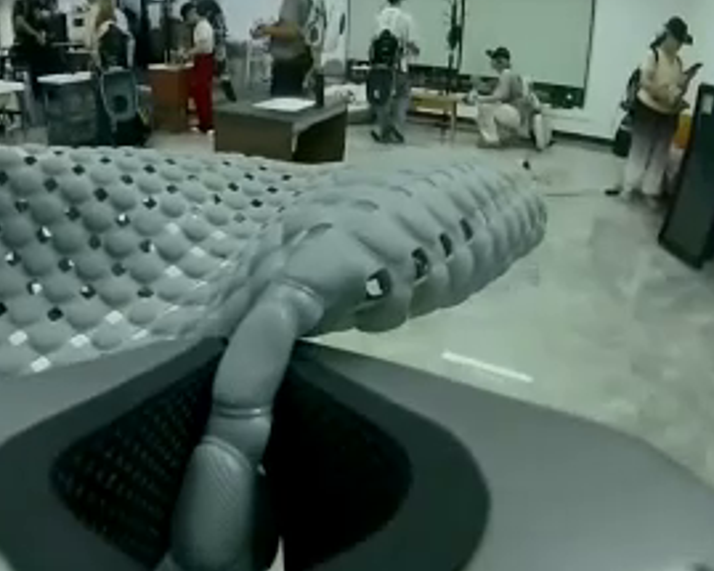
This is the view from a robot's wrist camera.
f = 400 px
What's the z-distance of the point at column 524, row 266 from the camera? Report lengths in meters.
approximately 2.304 m
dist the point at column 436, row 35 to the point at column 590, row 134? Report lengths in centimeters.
approximately 243.3 cm
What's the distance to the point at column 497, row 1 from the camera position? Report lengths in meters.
approximately 4.296 m
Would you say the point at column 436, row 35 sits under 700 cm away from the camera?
yep
